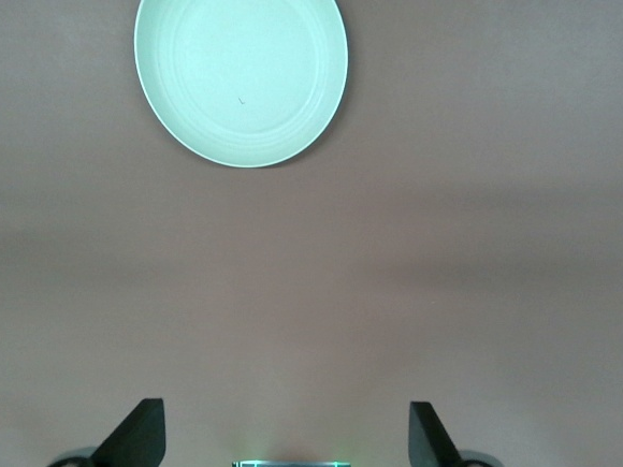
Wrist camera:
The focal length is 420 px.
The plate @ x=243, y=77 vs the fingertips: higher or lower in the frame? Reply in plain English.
In the frame, the plate @ x=243, y=77 appears higher than the fingertips.
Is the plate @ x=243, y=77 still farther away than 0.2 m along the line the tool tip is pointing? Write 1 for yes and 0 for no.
1
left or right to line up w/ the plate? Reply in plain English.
To line up with the plate, the gripper must shift left.
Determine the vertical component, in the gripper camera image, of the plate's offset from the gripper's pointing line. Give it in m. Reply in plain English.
In the gripper frame, the plate's up/down displacement from the approach line is 0.228 m up.
